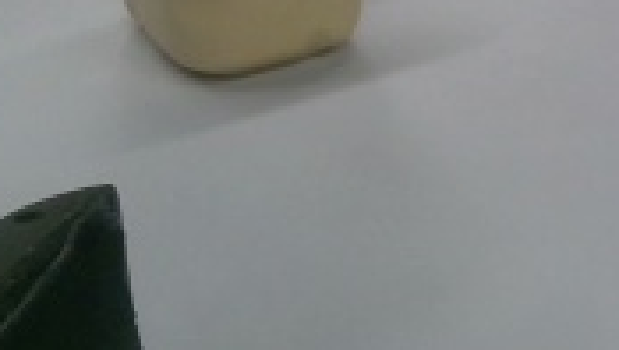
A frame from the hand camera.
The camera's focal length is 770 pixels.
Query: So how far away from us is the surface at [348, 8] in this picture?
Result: about 30.7 centimeters
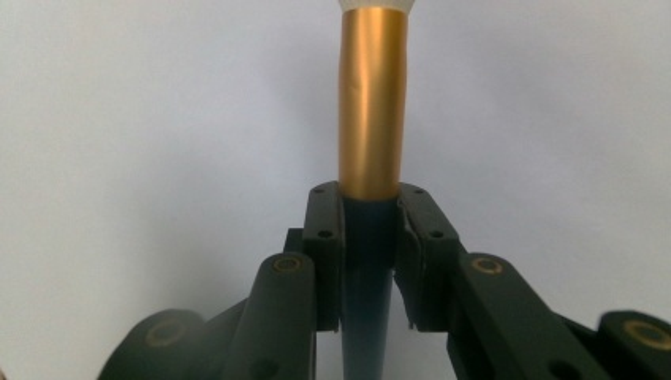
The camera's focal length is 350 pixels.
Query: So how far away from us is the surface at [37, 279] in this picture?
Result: about 15.9 centimeters
